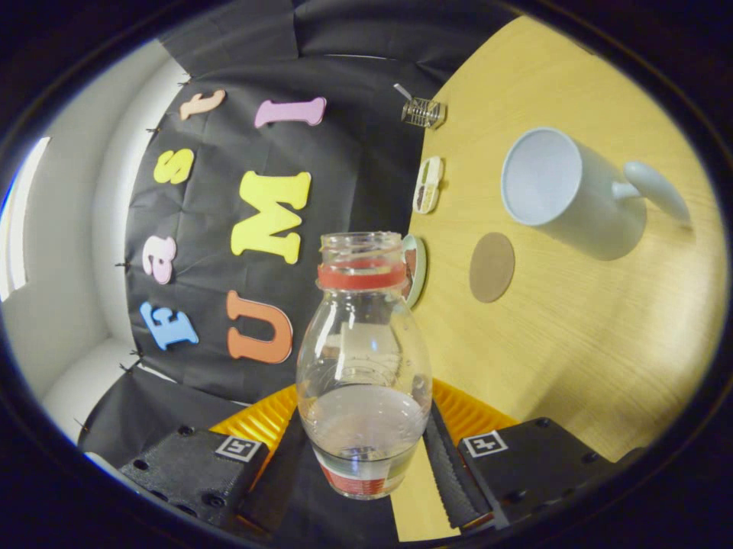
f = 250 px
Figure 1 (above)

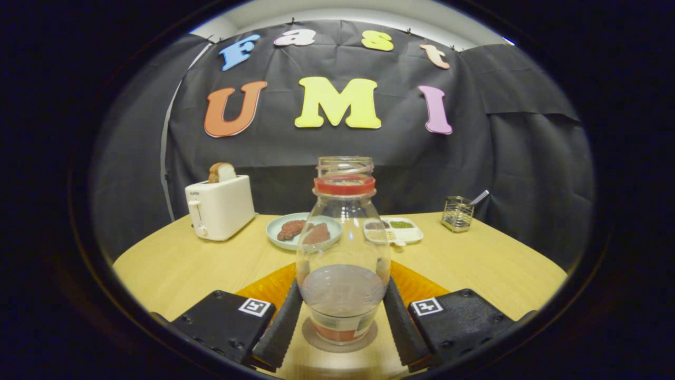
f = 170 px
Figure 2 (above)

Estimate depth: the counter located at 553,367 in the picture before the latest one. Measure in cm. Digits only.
15.3
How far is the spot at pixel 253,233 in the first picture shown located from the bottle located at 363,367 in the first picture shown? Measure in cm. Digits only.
81.6
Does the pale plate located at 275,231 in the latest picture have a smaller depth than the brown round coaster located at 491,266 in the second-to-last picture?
Nope.
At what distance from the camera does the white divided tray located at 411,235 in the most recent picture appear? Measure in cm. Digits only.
40.2
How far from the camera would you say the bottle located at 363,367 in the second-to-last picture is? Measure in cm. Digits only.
8.6
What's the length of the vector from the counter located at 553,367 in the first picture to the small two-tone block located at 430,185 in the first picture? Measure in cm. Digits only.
47.5
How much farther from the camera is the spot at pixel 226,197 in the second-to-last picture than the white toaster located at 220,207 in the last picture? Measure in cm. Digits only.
40.9
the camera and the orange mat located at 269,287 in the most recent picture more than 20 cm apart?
Nope.
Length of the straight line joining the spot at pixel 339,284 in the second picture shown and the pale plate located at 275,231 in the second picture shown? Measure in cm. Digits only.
39.6
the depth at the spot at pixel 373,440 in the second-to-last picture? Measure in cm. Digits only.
8.2
